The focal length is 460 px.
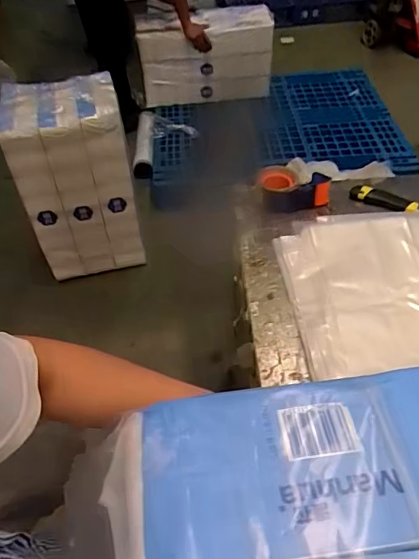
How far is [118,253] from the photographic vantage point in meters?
1.974

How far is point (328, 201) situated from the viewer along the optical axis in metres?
1.038

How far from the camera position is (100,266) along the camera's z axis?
1.934m

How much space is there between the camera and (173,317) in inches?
81.47

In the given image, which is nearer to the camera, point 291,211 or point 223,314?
point 291,211

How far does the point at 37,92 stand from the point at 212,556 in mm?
1675

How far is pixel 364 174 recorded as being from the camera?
116.6 cm

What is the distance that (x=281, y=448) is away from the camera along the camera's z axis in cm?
34.2

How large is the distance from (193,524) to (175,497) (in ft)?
0.077

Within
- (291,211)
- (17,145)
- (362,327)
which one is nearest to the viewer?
(362,327)

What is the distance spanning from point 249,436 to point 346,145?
7.761 ft

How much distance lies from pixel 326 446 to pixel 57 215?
1.548 metres

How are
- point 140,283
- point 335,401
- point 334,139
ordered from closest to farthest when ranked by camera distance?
1. point 335,401
2. point 140,283
3. point 334,139

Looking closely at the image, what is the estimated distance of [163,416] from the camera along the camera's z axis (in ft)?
1.219

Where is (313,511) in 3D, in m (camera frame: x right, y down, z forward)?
(0.071, 0.160, 0.311)

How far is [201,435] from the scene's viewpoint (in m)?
0.356

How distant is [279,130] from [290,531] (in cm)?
252.8

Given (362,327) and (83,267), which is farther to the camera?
(83,267)

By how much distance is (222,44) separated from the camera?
2592 mm

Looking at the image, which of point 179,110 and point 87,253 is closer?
point 87,253

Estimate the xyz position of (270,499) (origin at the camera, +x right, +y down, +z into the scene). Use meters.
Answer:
(0.043, 0.155, 0.319)

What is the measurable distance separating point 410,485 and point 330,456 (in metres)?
0.057

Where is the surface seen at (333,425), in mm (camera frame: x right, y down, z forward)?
(96, 113, 353)
